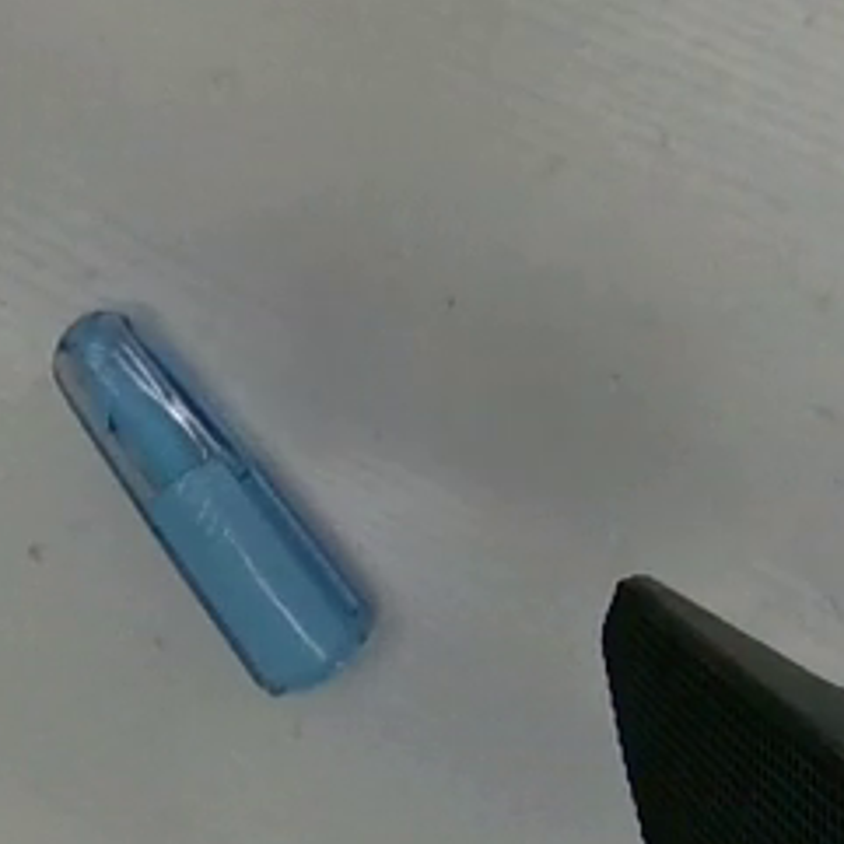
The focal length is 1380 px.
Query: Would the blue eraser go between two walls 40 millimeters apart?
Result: Yes
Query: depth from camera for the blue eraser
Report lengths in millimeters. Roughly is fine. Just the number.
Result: 266
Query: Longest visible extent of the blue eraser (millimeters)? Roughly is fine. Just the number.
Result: 84
